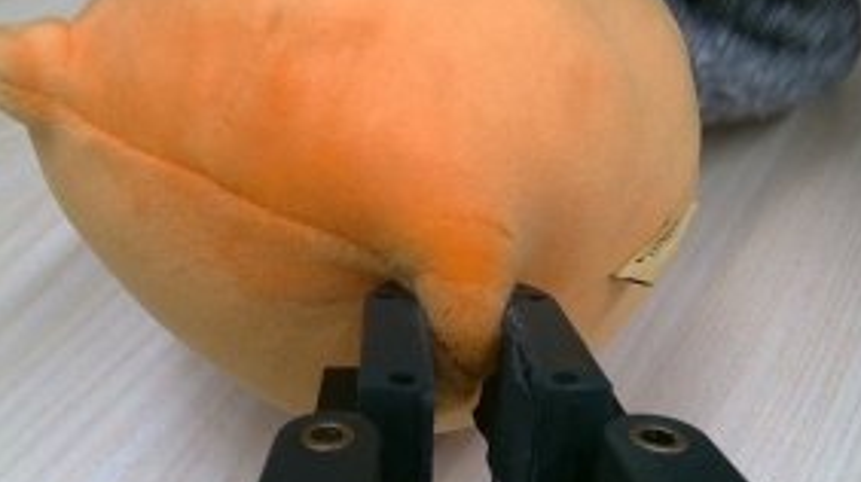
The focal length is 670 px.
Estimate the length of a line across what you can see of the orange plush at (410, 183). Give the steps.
True size ≈ 12.1 cm
Edges: (50, 183), (694, 183)
Size in pixels = 694 − 50 = 644 px
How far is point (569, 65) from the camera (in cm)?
9.9
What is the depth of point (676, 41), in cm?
12.9
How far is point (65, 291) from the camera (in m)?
0.198
